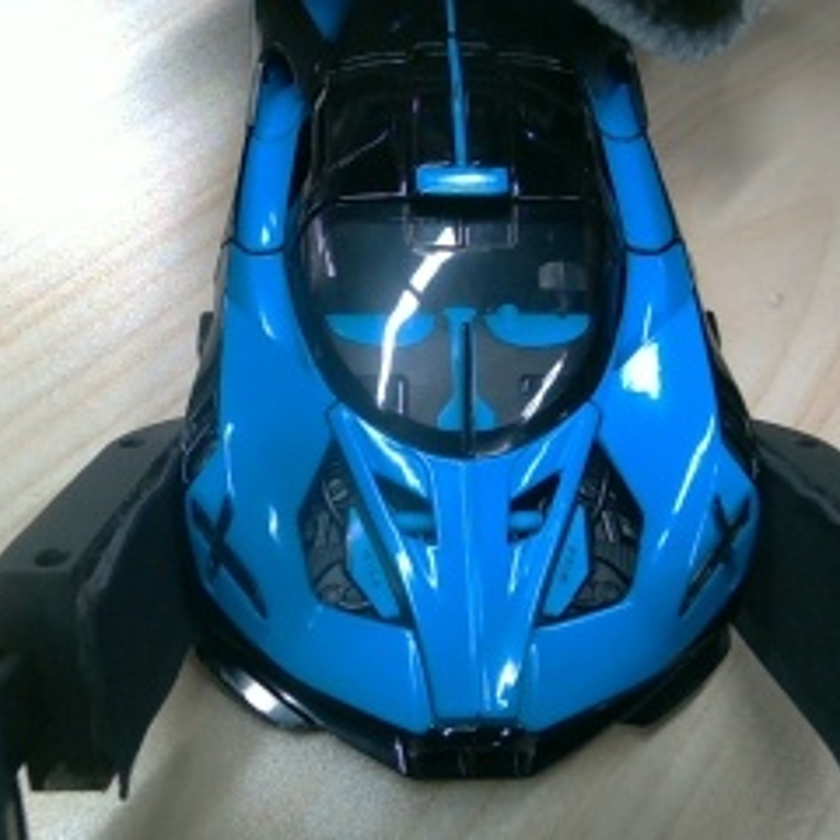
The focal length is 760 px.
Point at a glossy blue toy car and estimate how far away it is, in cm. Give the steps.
Position in the image: (470, 453)
Edge pixels: (197, 388), (733, 388)
Size in the image = 733 - 197 = 536 px
True size ~ 6.0 cm
Distance = focal length * true size / size in the image = 760 * 6.0 / 536 = 8.5 cm
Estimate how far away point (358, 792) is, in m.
0.093
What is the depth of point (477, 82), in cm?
9.3
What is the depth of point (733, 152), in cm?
14.9
